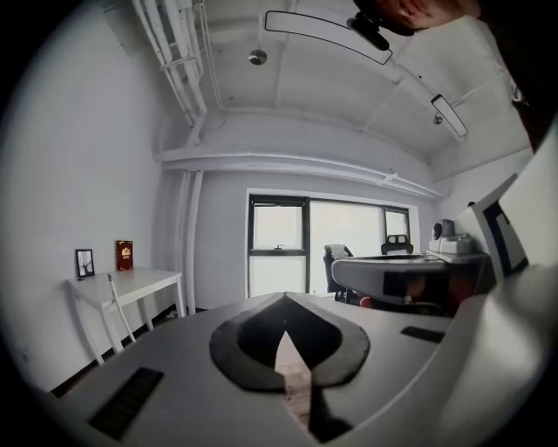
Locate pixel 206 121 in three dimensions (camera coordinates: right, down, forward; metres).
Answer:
(-1.161, -1.625, 1.591)

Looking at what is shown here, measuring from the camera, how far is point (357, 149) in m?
1.842

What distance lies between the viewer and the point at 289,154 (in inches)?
50.96

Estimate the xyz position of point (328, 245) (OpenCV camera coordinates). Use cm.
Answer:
(63.1, 26.8, 167.6)

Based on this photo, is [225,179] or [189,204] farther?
[225,179]

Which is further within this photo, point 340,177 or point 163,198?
point 340,177

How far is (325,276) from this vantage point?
2.040 meters

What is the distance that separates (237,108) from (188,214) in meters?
1.778

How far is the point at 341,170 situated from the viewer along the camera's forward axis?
5.017ft

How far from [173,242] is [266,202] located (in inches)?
57.39

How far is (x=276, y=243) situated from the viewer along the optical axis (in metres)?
2.039

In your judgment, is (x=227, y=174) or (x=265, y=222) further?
(x=265, y=222)

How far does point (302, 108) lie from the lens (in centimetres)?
176.2

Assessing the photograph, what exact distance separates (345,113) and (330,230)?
207.1 cm

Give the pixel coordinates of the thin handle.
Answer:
[119,307]

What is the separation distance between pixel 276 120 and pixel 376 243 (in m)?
2.790

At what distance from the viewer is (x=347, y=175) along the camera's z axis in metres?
1.610

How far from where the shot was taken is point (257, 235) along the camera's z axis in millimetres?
2017
